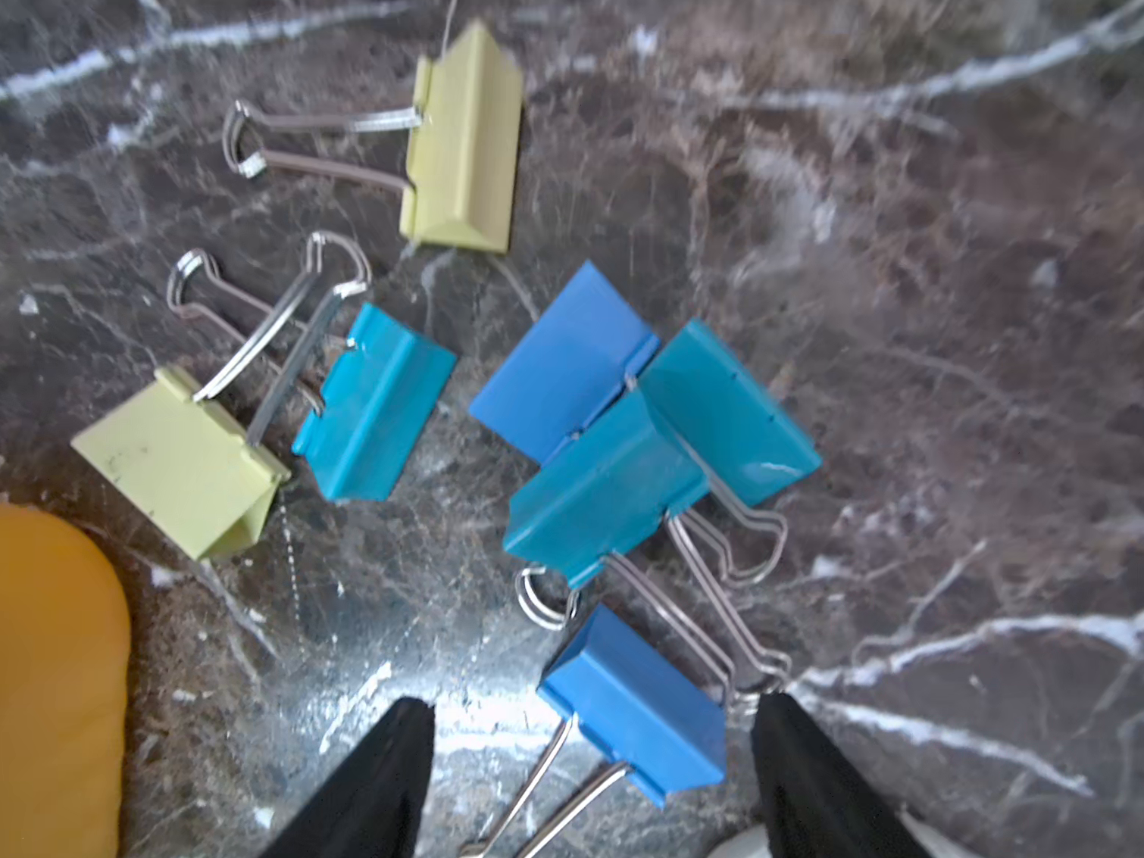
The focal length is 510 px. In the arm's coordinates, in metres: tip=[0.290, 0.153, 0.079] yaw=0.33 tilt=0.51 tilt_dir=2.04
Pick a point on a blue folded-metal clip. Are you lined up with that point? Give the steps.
Blue folded-metal clip: pixel (643, 712)
Spot straight below the gripper: (604, 627)
Gap right in the image ≈ 0.011 m
Gap up in the image ≈ -0.020 m
Image right, in the arm's axes = (cos(yaw), sin(yaw)) = (cos(0.33), sin(0.33)) = (0.946, 0.324)
Image up, in the arm's axes = (-sin(yaw), cos(yaw)) = (-0.324, 0.946)
Move = gap right × image right + gap up × image up = 0.011 × (0.946, 0.324) + (-0.020) × (-0.324, 0.946) = (0.017, -0.015) m
Goal = tip + move = (0.290, 0.153) + (0.017, -0.015) = (0.307, 0.138) m
Distance to move = √(0.017² + (-0.015)²) = 0.023 m
Lined up (within 0.02 m)? 0.023 ≥ 0.02, so no
